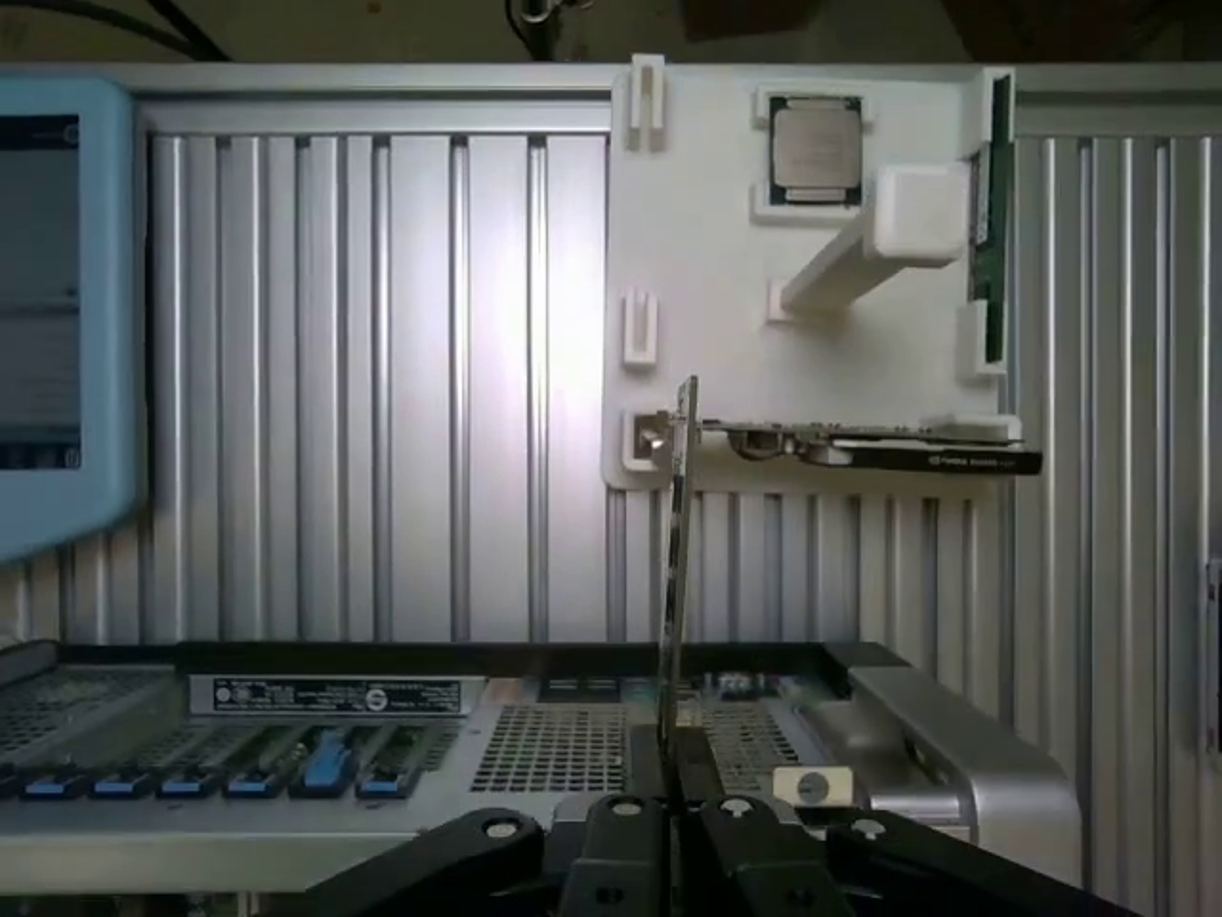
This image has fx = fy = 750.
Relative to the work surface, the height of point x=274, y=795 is 14 cm.
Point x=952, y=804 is 16 cm above the work surface.
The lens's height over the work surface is 38 cm.
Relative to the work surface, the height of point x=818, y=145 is 2 cm.
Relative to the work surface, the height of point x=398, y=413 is 0 cm.
